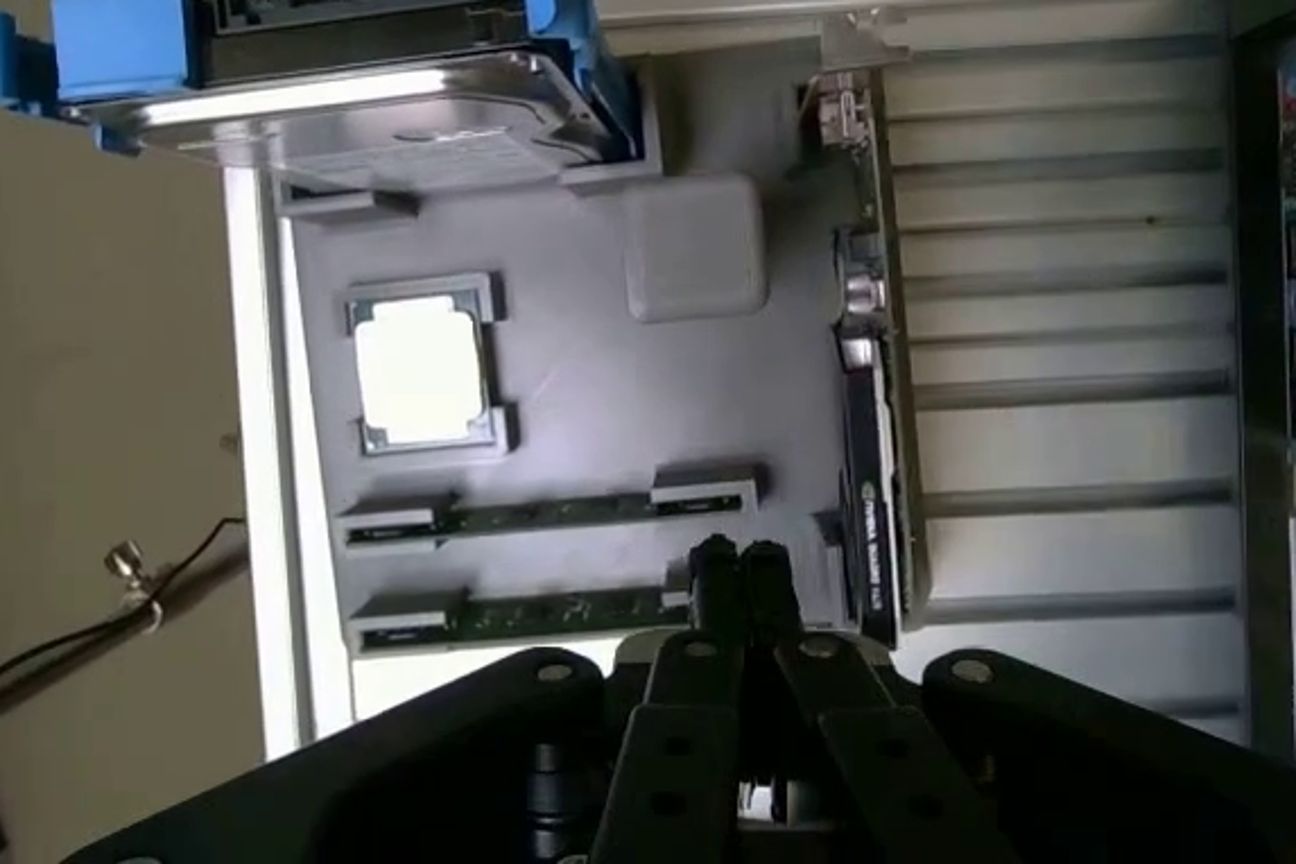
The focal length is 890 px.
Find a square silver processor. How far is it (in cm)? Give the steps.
Location: (417, 331)
Edges: (418, 282), (435, 448)
Span in the image = √((435 - 418)² + (448 - 282)²) = 167 px
True span ≈ 5.9 cm
Distance from the camera = focal length · true span / span in the image = 890 · 5.9 / 167 = 31.4 cm
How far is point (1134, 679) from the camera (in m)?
0.319
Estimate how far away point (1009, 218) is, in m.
0.316
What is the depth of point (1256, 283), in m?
0.292
